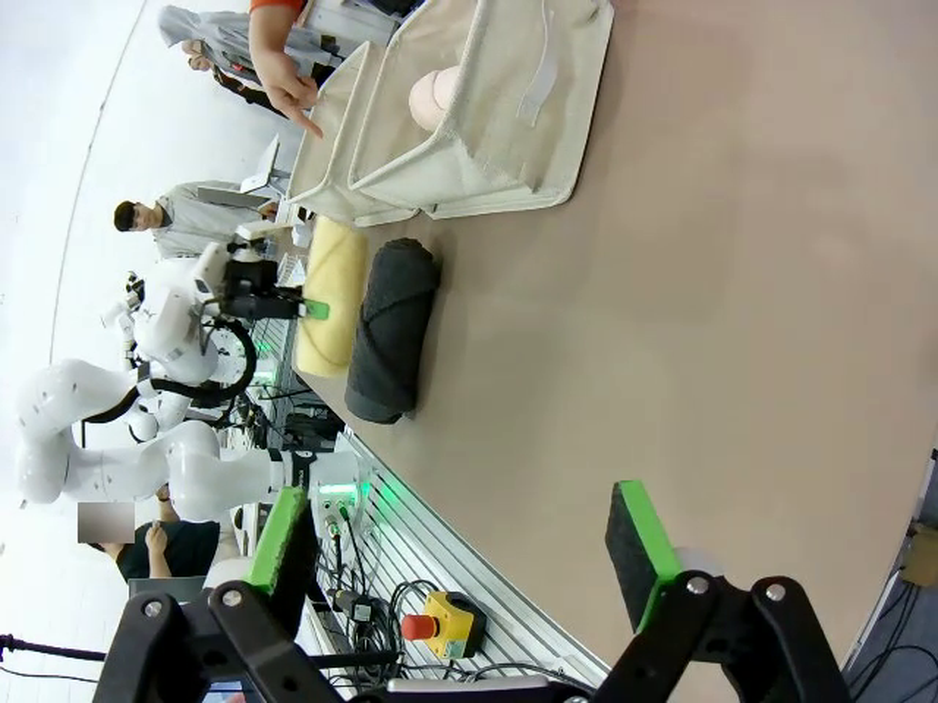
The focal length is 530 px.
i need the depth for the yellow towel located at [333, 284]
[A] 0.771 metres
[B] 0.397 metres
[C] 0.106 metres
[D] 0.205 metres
A
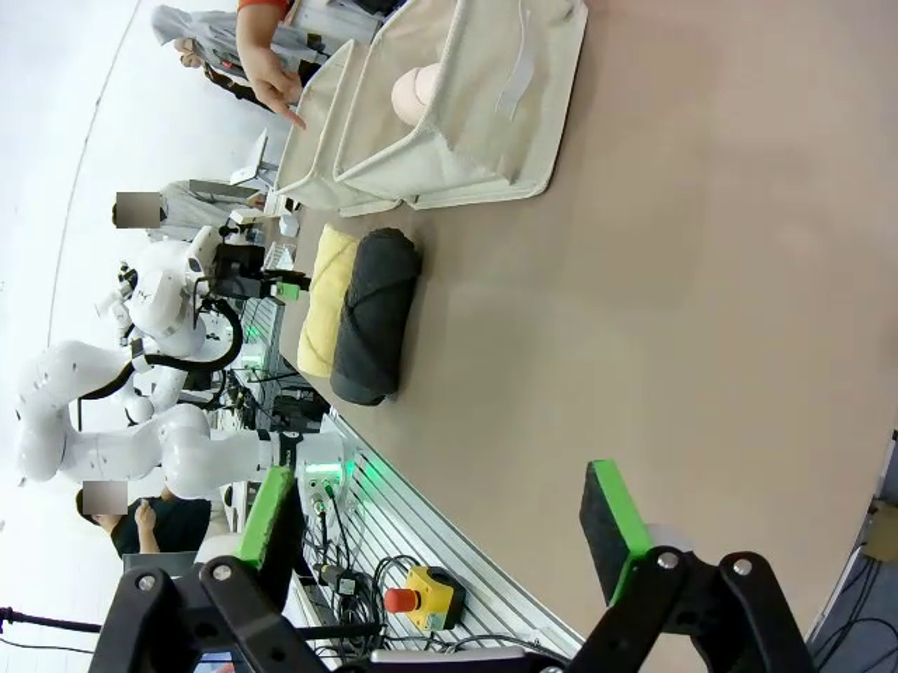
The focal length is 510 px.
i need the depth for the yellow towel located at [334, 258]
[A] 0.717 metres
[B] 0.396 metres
A
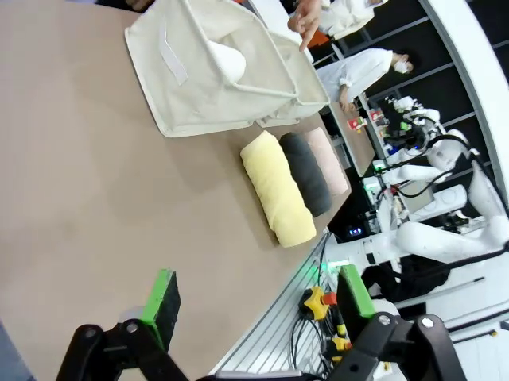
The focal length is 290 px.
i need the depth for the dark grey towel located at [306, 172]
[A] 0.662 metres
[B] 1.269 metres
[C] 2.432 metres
A
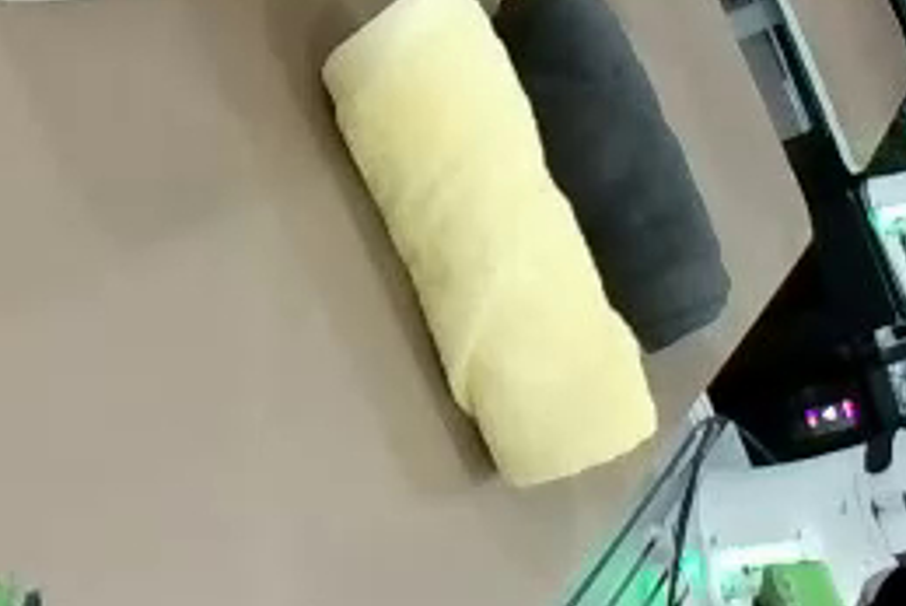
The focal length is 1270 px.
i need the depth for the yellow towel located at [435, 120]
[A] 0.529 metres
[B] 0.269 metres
A
